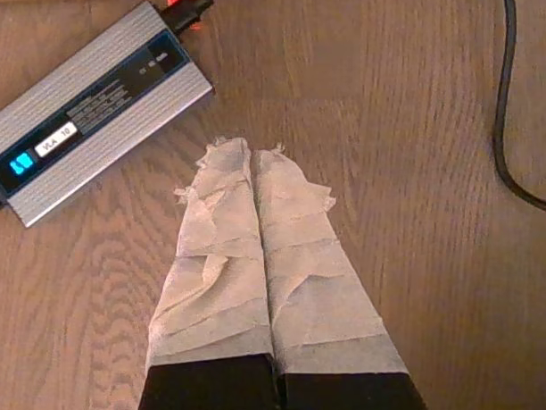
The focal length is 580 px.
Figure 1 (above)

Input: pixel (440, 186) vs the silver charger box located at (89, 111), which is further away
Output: My answer is pixel (440, 186).
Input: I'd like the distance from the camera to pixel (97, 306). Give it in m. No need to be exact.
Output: Roughly 0.58 meters from the viewpoint.
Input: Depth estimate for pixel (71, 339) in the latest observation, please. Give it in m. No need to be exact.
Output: About 0.58 meters from the camera.
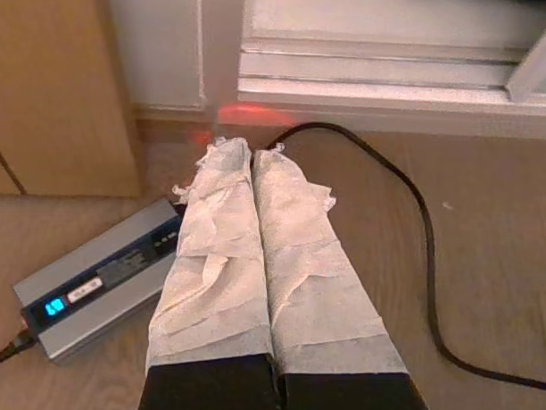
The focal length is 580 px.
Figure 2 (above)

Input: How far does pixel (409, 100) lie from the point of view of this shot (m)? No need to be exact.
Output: Roughly 0.81 meters.
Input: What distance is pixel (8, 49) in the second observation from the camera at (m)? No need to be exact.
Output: The camera is 0.48 meters from pixel (8, 49) in the second observation.
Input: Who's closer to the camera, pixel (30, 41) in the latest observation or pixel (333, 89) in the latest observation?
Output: That would be pixel (30, 41) in the latest observation.
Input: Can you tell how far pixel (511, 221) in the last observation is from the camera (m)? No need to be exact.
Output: 0.84 meters from the camera.
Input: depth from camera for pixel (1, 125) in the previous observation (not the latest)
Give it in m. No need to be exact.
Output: It's roughly 0.51 meters from the lens.
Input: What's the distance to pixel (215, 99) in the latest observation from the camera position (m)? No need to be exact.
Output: 0.78 meters from the camera.
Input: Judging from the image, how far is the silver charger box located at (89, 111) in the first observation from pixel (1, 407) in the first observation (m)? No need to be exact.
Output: It comes to 0.32 meters.
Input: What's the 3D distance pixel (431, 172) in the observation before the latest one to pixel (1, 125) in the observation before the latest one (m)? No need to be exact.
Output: 0.42 meters or so.
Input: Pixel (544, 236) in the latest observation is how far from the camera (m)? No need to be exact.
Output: It's 0.83 meters away.
